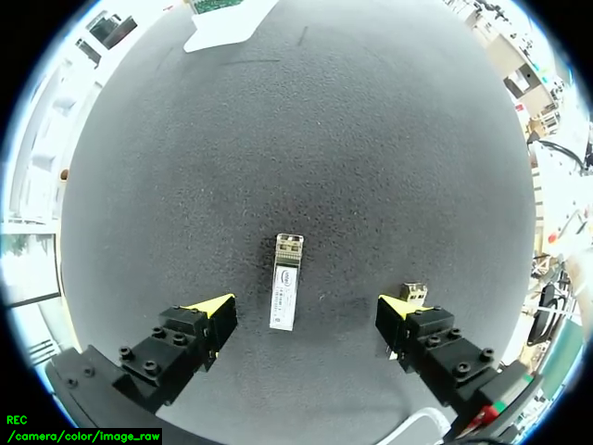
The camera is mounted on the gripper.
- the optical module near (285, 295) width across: 1.3 cm
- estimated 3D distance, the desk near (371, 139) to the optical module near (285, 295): 10.9 cm
